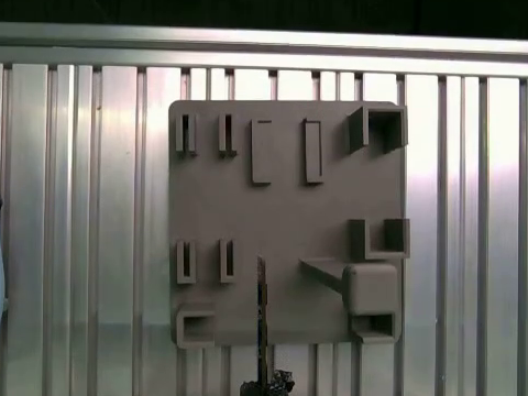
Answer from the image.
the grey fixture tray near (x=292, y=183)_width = 0.201 meters
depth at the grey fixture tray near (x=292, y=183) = 0.389 meters
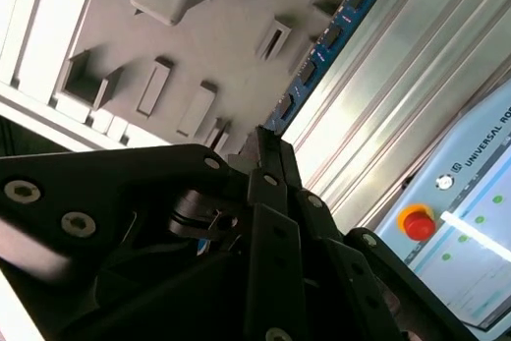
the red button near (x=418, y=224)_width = 0.029 meters
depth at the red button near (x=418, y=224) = 0.387 meters
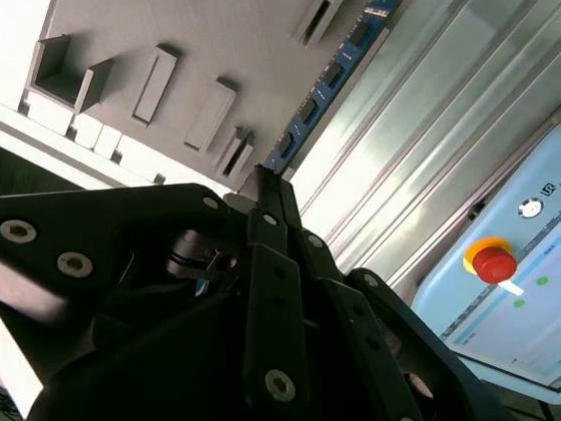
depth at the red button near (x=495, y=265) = 0.305 meters
